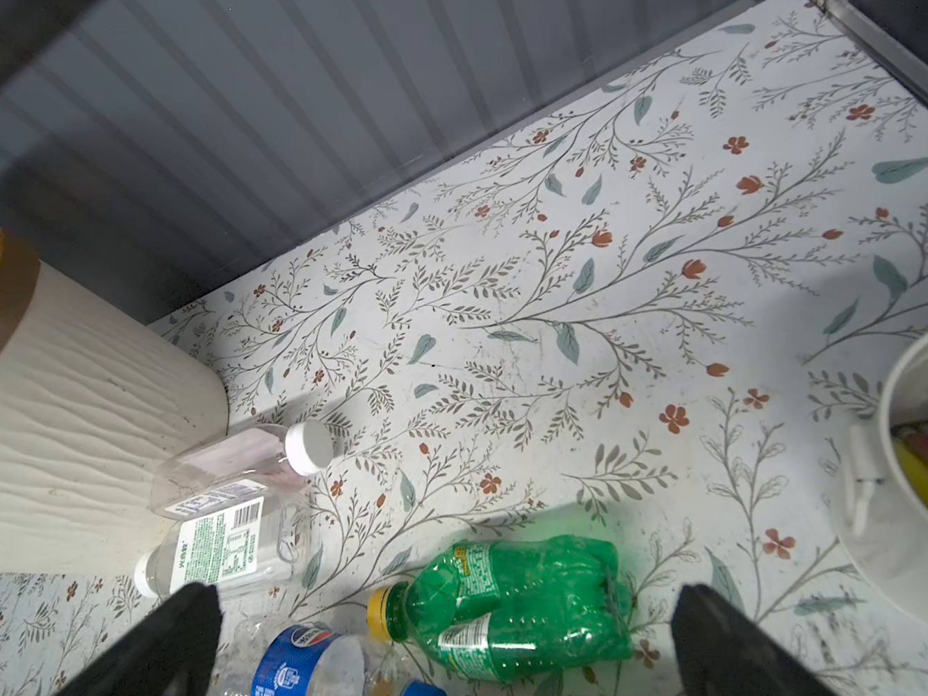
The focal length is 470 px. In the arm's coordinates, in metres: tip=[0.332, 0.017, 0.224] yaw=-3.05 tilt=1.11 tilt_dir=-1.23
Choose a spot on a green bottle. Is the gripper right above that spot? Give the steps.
Green bottle: at (513, 608)
Going straight down, the gripper lands at: (613, 653)
Error right in the picture ≈ -0.047 m
Error up in the picture ≈ 0.019 m
Picture right, in the arm's axes = (cos(yaw), sin(yaw)) = (cos(-3.05), sin(-3.05)) = (-0.996, -0.091)
Picture up, in the arm's axes = (-sin(yaw), cos(yaw)) = (0.091, -0.996)
Move = error right · picture right + error up · picture up = -0.047 · (-0.996, -0.091) + 0.019 · (0.091, -0.996) = (0.049, -0.015) m
Goal = tip + move = (0.332, 0.017) + (0.049, -0.015) = (0.381, 0.002) m
Distance to move = √(0.049² + (-0.015)²) = 0.051 m
Lined up (within 0.02 m)? 0.051 ≥ 0.02, so no
